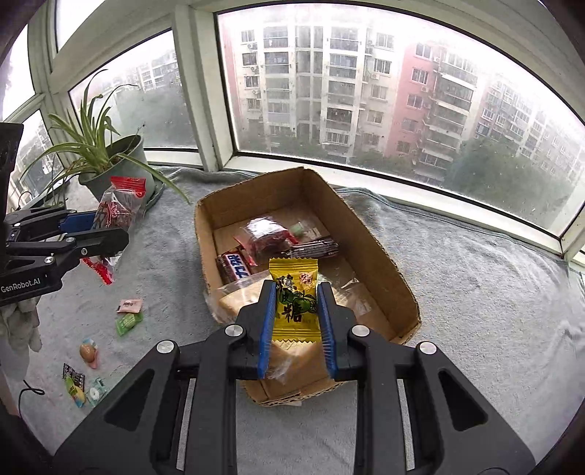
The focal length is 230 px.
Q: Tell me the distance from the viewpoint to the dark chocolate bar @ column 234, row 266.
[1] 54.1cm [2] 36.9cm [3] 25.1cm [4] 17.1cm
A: 3
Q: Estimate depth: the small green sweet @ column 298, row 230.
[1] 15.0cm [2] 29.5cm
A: 2
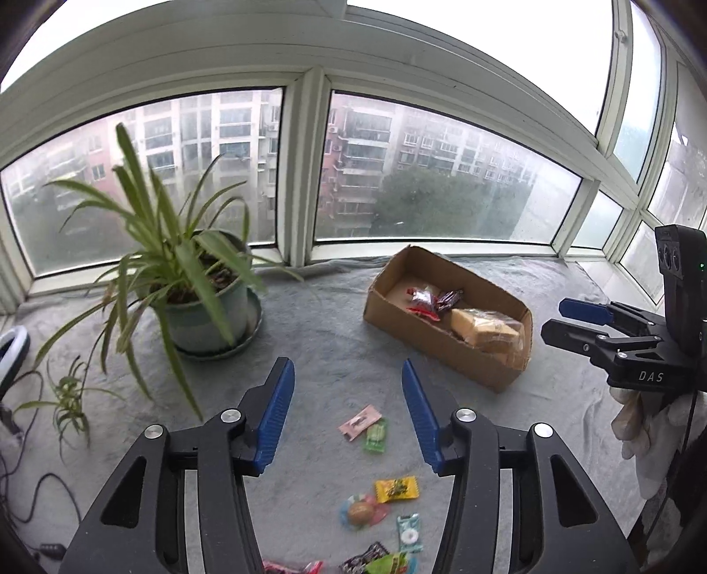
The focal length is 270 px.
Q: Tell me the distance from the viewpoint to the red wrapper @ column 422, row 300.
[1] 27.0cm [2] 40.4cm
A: 2
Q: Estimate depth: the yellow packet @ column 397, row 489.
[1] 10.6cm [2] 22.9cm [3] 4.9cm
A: 2
